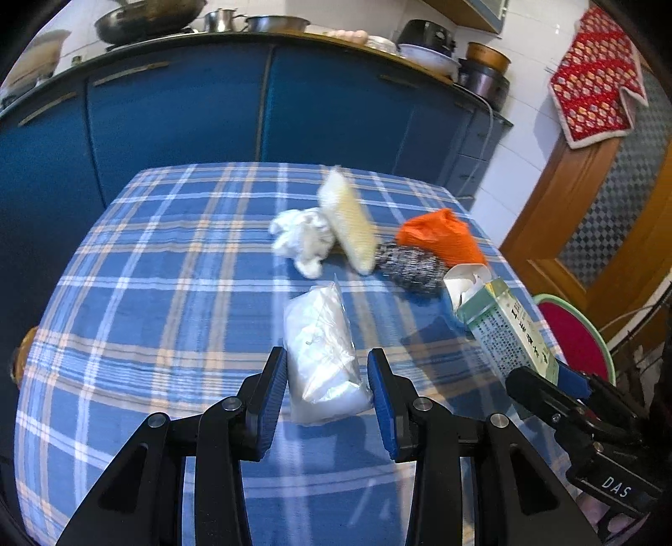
Lengthwise, the yellow sponge comes in at around 8.7 centimetres.
From where the picture was taken, the yellow sponge is about 19.6 centimetres away.
The estimated distance from the yellow sponge at [337, 198] to the white plastic bag at [327, 389] is 14.7 centimetres.
Of the white plastic bag at [327, 389] and the white cloth at [304, 234], the one with the larger depth is the white cloth.
